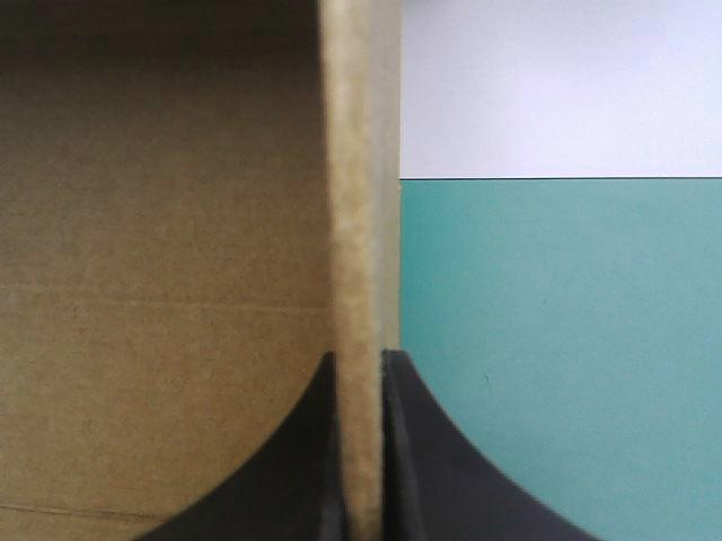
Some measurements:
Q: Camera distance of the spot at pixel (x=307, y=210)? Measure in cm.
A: 18
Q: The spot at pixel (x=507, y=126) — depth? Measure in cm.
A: 56
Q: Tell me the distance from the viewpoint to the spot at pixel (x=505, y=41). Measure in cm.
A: 60
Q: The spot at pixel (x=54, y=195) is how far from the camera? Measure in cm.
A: 19
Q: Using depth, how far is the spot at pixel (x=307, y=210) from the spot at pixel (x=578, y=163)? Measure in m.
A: 0.42
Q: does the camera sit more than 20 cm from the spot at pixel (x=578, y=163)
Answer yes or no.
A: yes
